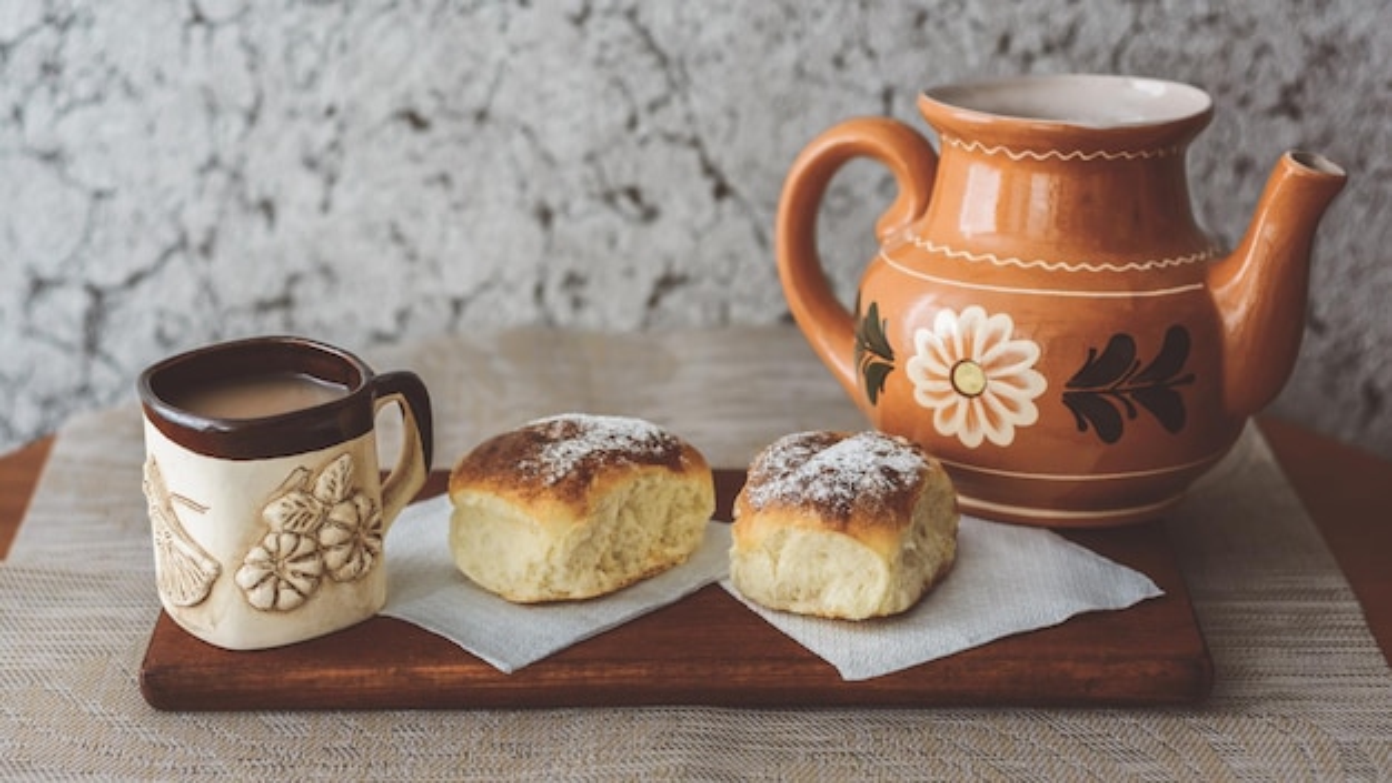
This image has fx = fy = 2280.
> From the ceramic teapot at 1057,294, how far is the ceramic mug at 274,486 in m? Number only.
0.293
> From the wooden cutting board at 719,657, how far is the sweet bun at 577,508 in m? Number only.
0.073
> From the teapot handle at 806,207, how far is the white paper napkin at 975,601 in m? Number only.
0.204
> From the surface at 132,70, how far is the surface at 503,214 in m? Number only.
0.198
> From the surface at 1037,512, how far is the surface at 138,323 in m? Number only.
0.538
> Which of these is closer to the viewer: the sweet bun at 577,508 or the teapot handle at 806,207?
sweet bun
> What distance separates the wooden cutting board at 719,657 from the camera in m? Number only.
0.773
> Quick one: depth of the ceramic teapot in m? Number only.
0.840
